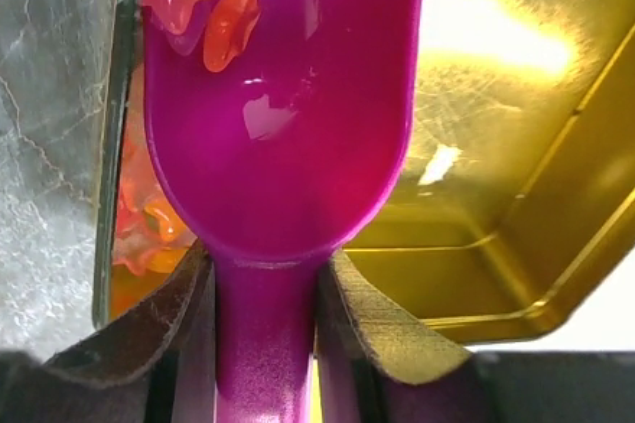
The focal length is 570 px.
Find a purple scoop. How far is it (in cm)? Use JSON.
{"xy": [276, 150], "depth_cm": 12.3}
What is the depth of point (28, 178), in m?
0.161
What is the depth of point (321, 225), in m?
0.117
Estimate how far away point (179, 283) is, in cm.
10.8
